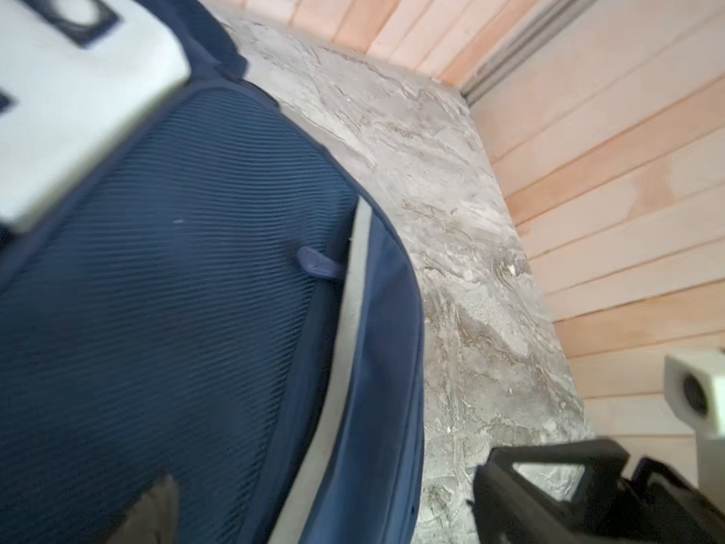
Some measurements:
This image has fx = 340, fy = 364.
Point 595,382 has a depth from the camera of 65.0 cm.
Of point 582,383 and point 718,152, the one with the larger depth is point 582,383.
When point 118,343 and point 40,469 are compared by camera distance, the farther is point 118,343.
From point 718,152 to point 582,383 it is 37.9 cm.
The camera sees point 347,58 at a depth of 46.8 cm.
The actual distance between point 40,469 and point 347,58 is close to 50.5 cm.
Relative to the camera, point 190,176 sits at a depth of 13.3 cm.
